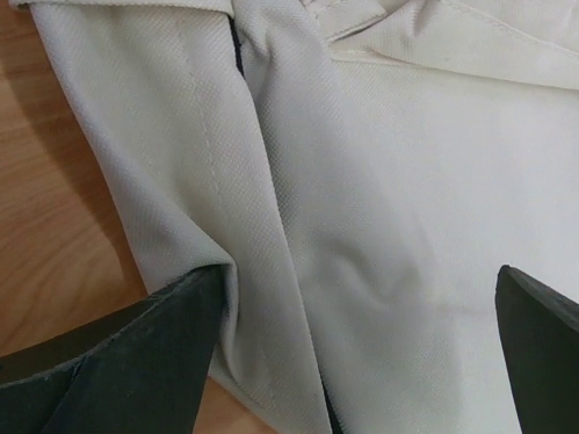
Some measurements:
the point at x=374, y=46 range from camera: 16.7 centimetres
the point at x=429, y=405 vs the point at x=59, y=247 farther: the point at x=429, y=405
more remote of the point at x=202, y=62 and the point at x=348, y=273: the point at x=348, y=273
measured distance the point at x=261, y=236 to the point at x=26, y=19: 8.2 centimetres
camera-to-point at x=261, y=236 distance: 13.7 centimetres
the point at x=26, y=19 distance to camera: 13.9 centimetres
